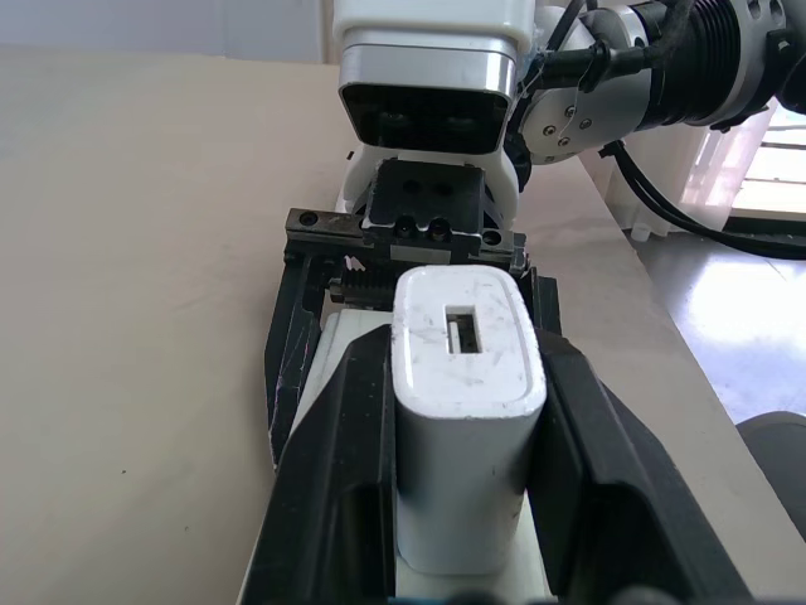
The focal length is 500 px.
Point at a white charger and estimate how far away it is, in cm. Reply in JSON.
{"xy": [466, 417], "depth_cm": 6.7}
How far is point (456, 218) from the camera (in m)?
0.15
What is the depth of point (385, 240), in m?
0.15
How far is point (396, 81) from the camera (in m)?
0.12
